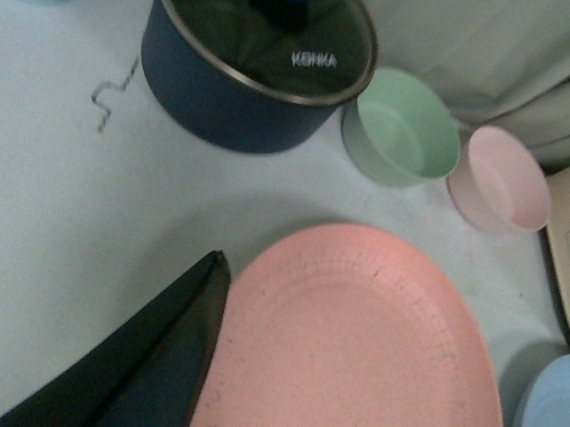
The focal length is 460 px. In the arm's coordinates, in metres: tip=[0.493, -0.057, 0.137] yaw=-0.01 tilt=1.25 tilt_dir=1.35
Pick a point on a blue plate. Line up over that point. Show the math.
Blue plate: pixel (566, 407)
Spot straight below the gripper: (143, 404)
Offset right in the picture: about 0.350 m
Offset up in the picture: about 0.032 m
Picture right, in the arm's axes = (cos(yaw), sin(yaw)) = (cos(-0.01), sin(-0.01)) = (1.000, -0.010)
Picture up, in the arm's axes = (-sin(yaw), cos(yaw)) = (0.010, 1.000)
Move = offset right * picture right + offset up * picture up = 0.350 * (1.000, -0.010) + 0.032 * (0.010, 1.000) = (0.350, 0.029) m
Goal = tip + move = (0.493, -0.057) + (0.350, 0.029) = (0.843, -0.028) m
Length of the move = sqrt(0.350^2 + 0.029^2) = 0.351 m
Lined up already (within 0.02 m)? 0.351 >= 0.02, so no
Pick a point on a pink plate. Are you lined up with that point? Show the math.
Pink plate: pixel (345, 330)
Spot straight below the gripper: (143, 404)
Offset right in the picture: about 0.120 m
Offset up in the picture: about 0.059 m
Picture right, in the arm's axes = (cos(yaw), sin(yaw)) = (cos(-0.01), sin(-0.01)) = (1.000, -0.010)
Picture up, in the arm's axes = (-sin(yaw), cos(yaw)) = (0.010, 1.000)
Move = offset right * picture right + offset up * picture up = 0.120 * (1.000, -0.010) + 0.059 * (0.010, 1.000) = (0.121, 0.058) m
Goal = tip + move = (0.493, -0.057) + (0.121, 0.058) = (0.614, 0.001) m
Length of the move = sqrt(0.121^2 + 0.058^2) = 0.134 m
Lined up (within 0.02 m)? 0.134 >= 0.02, so no
